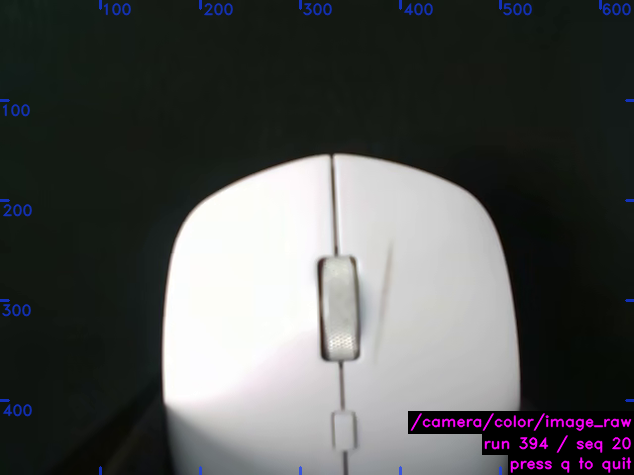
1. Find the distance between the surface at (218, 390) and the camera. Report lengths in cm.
8.7
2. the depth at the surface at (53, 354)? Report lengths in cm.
13.9
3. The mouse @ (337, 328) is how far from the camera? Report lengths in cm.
8.6
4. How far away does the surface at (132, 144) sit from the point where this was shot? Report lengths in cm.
12.1
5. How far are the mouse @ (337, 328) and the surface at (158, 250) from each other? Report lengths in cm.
5.8
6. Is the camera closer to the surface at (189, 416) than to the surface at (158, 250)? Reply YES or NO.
YES
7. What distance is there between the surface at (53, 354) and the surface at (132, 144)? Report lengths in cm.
5.4
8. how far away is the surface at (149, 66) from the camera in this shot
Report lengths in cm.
11.6
